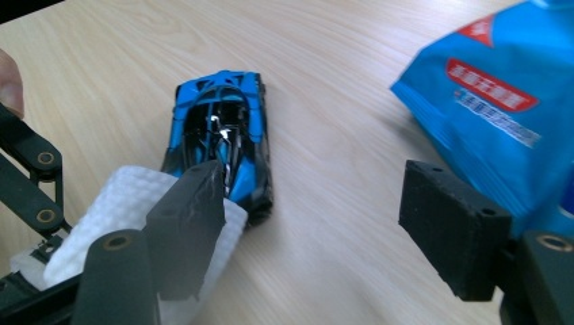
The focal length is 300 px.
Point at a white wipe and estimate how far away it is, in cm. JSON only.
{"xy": [121, 195], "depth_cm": 10.4}
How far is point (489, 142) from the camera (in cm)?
14.4
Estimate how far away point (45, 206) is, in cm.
11.2
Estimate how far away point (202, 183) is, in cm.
8.2
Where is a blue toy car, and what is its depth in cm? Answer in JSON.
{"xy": [219, 118], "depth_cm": 18.9}
